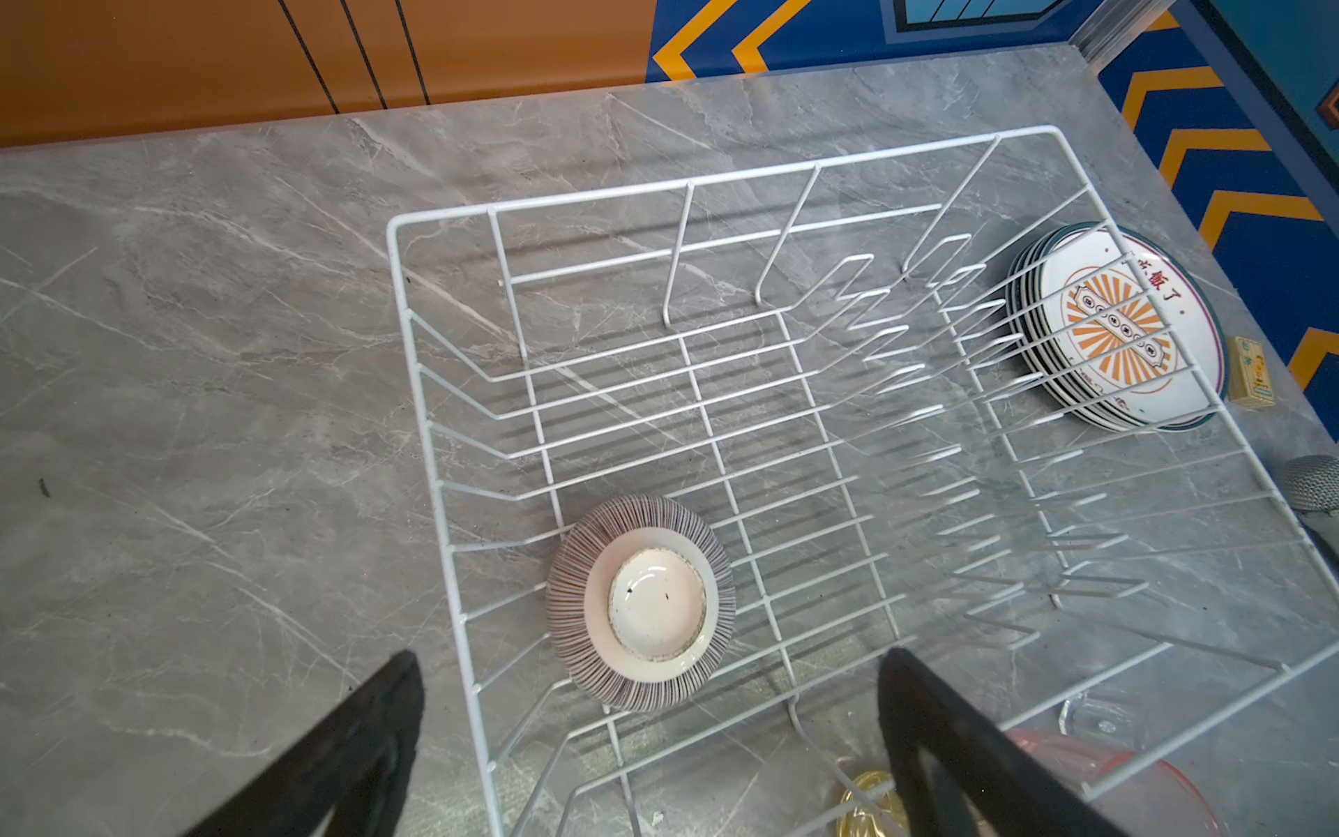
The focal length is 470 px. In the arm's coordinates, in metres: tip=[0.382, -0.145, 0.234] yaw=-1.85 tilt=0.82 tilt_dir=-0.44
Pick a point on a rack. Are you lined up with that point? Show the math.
Rack: at (820, 396)
Spot straight below the gripper: (600, 627)
Error right in the picture ≈ 0.173 m
Error up in the picture ≈ 0.150 m
Picture right, in the arm's axes = (cos(yaw), sin(yaw)) = (cos(-1.85), sin(-1.85)) = (-0.276, -0.961)
Picture up, in the arm's axes = (-sin(yaw), cos(yaw)) = (0.961, -0.276)
Move = error right × picture right + error up × picture up = 0.173 × (-0.276, -0.961) + 0.150 × (0.961, -0.276) = (0.096, -0.208) m
Goal = tip + move = (0.382, -0.145) + (0.096, -0.208) = (0.478, -0.353) m
Distance to move = √(0.096² + (-0.208)²) = 0.229 m
Lined up (within 0.02 m)? 0.229 ≥ 0.02, so no
